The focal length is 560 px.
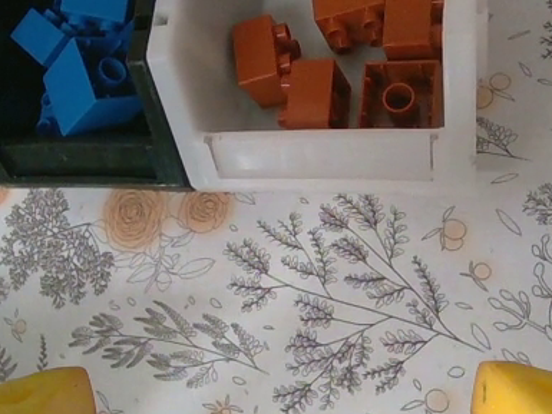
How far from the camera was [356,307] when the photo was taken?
9.67 inches

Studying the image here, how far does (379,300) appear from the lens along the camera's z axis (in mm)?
243

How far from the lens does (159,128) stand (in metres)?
0.233

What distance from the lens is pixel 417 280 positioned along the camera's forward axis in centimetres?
23.9

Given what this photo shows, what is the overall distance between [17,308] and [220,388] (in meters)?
0.131

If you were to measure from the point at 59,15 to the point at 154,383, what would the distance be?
202mm

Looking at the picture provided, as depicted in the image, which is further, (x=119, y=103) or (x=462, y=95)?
(x=119, y=103)

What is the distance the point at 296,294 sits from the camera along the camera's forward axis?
256 mm

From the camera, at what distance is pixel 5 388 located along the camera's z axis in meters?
0.084

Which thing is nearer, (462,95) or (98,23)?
(462,95)

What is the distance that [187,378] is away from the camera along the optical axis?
26.7cm

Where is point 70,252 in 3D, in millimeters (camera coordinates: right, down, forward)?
(-112, 25, 307)

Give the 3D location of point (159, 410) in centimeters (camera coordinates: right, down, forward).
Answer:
(-5.5, 9.6, 26.9)

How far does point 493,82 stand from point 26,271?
263 mm

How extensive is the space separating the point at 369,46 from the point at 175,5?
9.6 cm

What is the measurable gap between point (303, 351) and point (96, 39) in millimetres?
169

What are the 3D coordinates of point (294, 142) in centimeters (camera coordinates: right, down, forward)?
(0.7, -2.6, 22.1)

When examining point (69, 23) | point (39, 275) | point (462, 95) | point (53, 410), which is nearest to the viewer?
point (53, 410)

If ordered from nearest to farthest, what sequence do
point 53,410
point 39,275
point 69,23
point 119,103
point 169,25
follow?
1. point 53,410
2. point 169,25
3. point 119,103
4. point 69,23
5. point 39,275

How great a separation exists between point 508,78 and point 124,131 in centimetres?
18.1

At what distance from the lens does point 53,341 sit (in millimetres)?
298

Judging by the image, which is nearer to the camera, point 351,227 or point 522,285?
point 522,285

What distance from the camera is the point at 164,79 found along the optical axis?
217 millimetres
